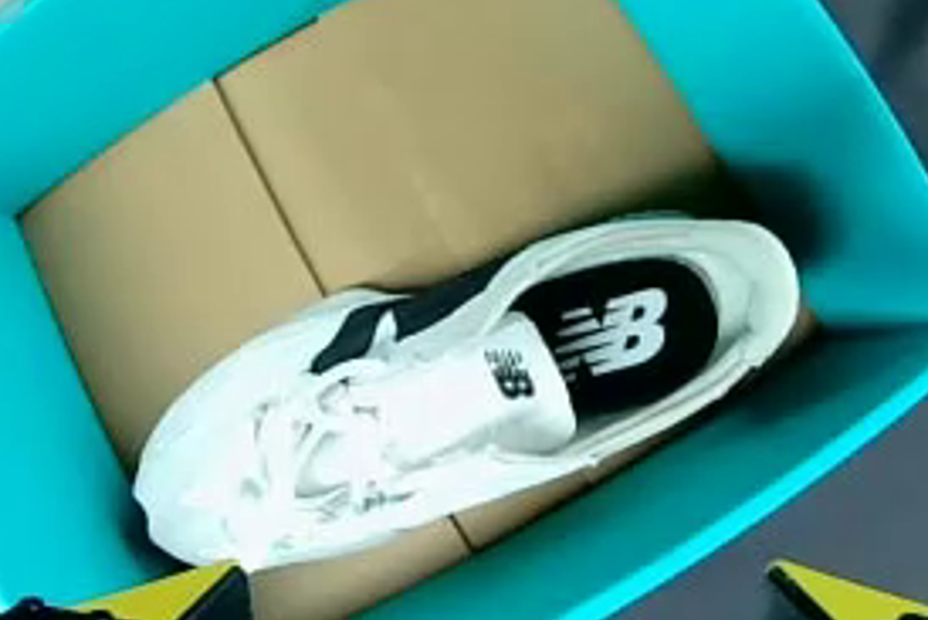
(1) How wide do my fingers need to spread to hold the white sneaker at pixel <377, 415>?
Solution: 8.3 centimetres
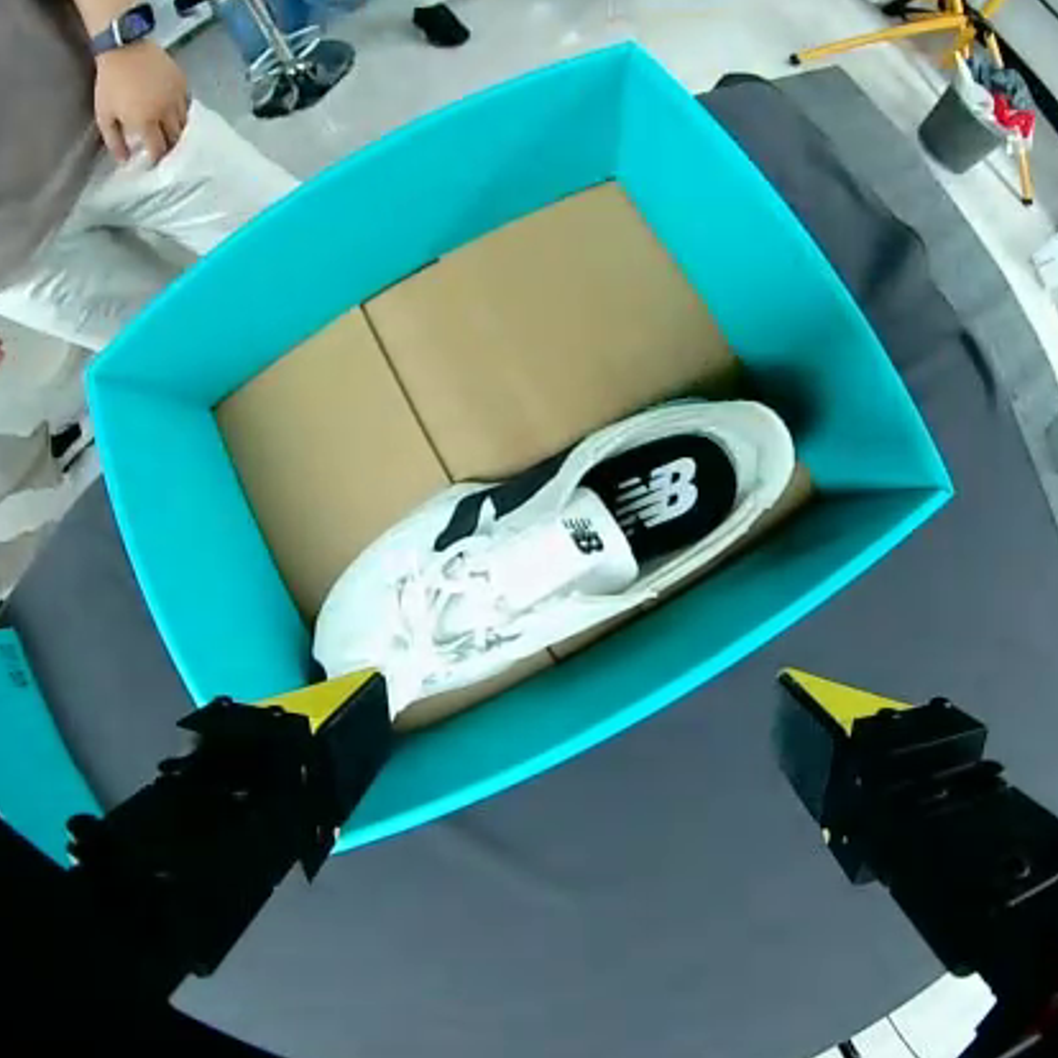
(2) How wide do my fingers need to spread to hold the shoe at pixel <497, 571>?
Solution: 8.5 centimetres
